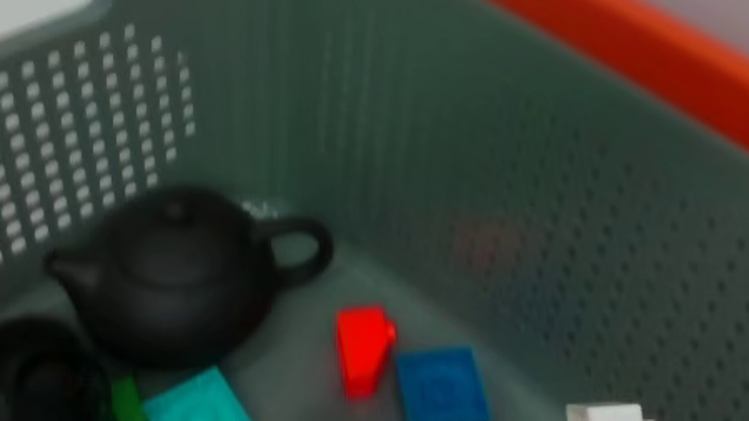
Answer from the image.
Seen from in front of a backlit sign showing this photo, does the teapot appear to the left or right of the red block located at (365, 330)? Left.
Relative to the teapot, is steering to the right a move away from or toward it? Away from.
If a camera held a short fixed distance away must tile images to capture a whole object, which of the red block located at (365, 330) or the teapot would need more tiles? The teapot.
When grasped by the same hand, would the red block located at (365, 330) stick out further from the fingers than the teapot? No.
